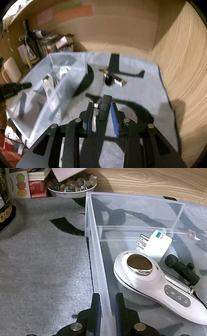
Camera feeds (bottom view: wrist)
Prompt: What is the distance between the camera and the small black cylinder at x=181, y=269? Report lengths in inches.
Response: About 7.4 in.

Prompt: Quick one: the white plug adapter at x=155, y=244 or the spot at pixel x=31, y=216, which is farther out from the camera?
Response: The spot at pixel x=31, y=216 is the more distant one.

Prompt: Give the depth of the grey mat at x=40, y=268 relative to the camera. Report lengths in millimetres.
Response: That's 188 mm.

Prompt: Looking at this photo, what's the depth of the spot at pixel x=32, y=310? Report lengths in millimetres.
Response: Approximately 149 mm.

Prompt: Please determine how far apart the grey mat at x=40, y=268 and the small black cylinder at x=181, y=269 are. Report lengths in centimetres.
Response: Roughly 19.4 cm.

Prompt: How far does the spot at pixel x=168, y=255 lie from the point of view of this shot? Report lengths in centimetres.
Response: That's 20.6 cm.

